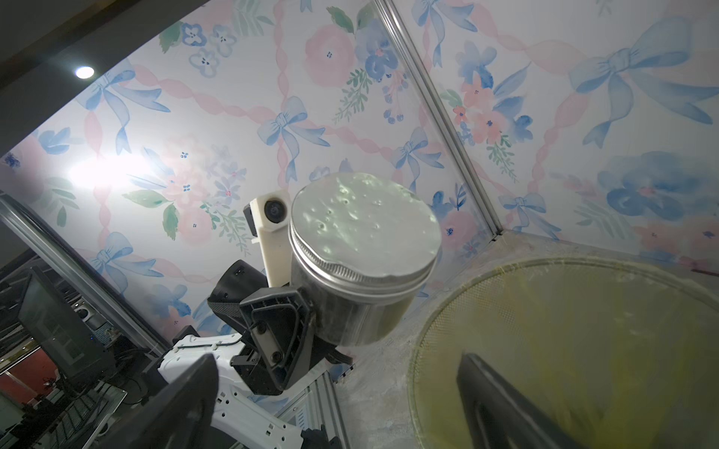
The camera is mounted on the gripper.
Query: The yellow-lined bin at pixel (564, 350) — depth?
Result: Looks like 0.306m.
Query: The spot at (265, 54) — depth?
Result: Looks like 0.615m.
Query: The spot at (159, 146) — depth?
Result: Looks like 0.587m.
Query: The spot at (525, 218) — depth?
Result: Looks like 0.741m.
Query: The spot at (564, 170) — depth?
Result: Looks like 0.566m.
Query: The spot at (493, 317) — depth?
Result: Looks like 0.342m.
